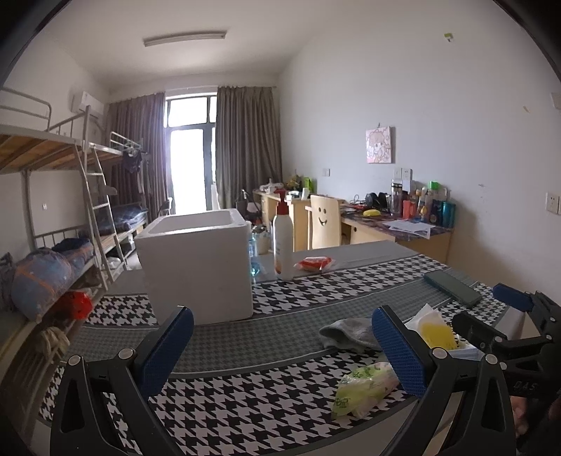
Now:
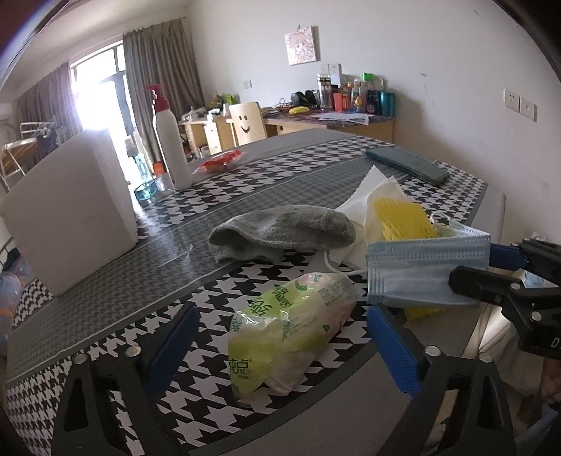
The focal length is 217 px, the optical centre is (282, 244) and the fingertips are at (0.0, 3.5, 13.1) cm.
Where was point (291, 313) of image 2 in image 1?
[373, 379]
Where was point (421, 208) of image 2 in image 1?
[450, 329]
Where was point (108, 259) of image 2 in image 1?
[227, 319]
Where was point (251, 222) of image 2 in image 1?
[349, 326]
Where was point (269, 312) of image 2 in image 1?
[362, 377]
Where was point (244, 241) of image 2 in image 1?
[344, 338]
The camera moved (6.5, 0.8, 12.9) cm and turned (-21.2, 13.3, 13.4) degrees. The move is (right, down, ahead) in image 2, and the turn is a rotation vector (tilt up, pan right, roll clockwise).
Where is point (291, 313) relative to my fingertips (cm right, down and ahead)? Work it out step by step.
Same point in image 1: (373, 379)
Lens distortion: too large to triangulate
Depth by eye ≈ 11.1 cm
Right of the camera ≈ 0.5 cm
Down from the camera ≈ 3.7 cm
Offset = (right, down, depth) − fingertips = (0.5, 3.7, 11.1) − (0.0, 3.5, 13.1) = (0.5, 0.2, -2.0) cm
If I closed now, would that point be between the fingertips? yes
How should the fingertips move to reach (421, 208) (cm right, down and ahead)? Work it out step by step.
Same point in image 1: (450, 329)
Lens distortion: too large to triangulate
Depth by eye ≈ 17.8 cm
Right of the camera ≈ 13.6 cm
Down from the camera ≈ -3.5 cm
Offset = (right, down, depth) − fingertips = (13.6, -3.5, 17.8) − (0.0, 3.5, 13.1) = (13.6, -7.0, 4.7) cm
If I closed now, would that point be between the fingertips? no
